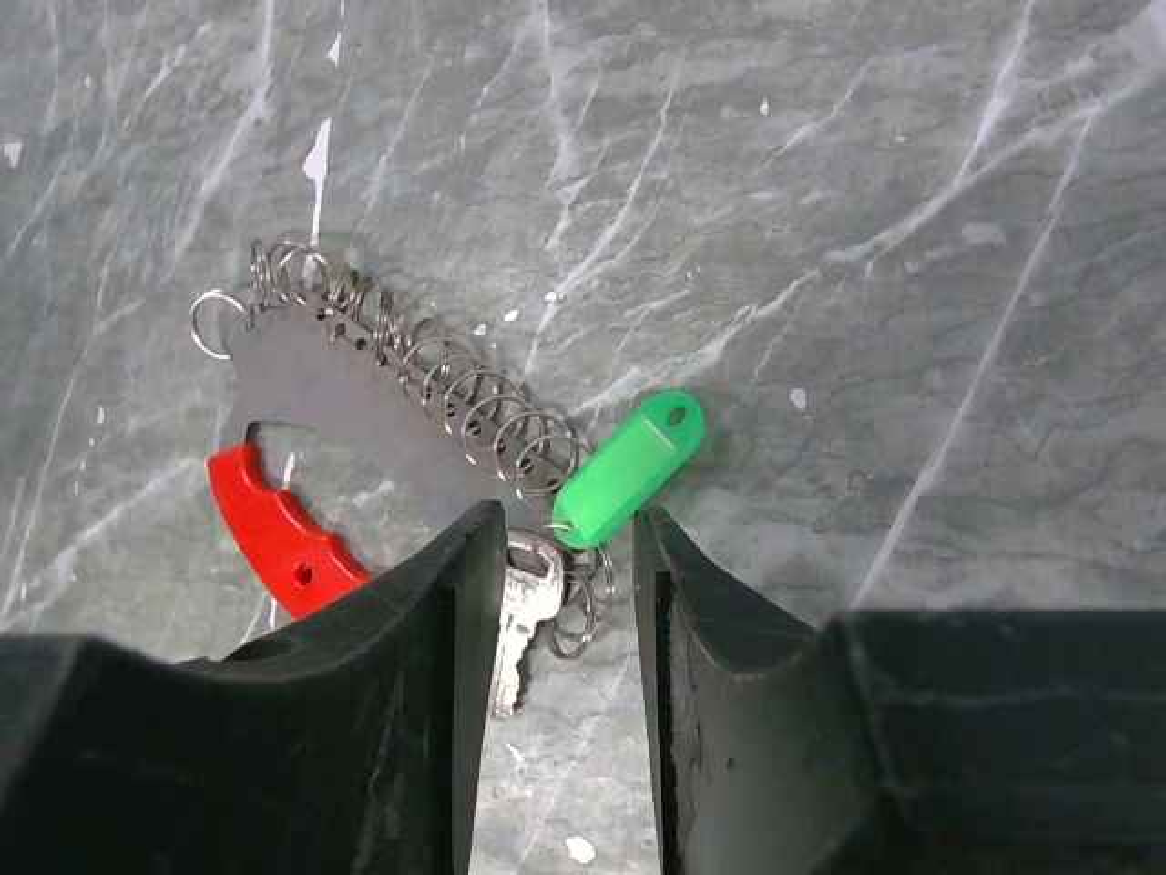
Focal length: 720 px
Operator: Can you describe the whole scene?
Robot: A dark two-fingered gripper reaches in from the bottom of the view over a grey, marble-patterned surface. Near its fingers lie a silver key and a green tag, next to a flat grey metal piece with many wire rings along its edge. A curved red part with a hole in it lies alongside the metal piece.
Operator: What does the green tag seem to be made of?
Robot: The green tag seems to be made of plastic.
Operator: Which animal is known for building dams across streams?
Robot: The beaver is known for building dams across streams.
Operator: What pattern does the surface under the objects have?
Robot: It has a marble-like pattern of pale, irregular veins on a grey background.
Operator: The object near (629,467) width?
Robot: 1.8 centimetres
